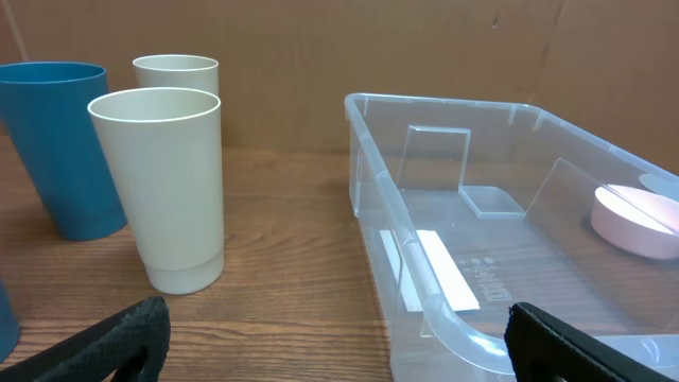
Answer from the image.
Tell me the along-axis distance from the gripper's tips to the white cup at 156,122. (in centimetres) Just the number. 14.9
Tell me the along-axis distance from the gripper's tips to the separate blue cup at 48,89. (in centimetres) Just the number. 21.5
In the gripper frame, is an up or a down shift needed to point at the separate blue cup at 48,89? up
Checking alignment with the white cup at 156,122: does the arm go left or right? left
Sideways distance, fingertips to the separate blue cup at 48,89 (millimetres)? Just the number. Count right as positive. -239
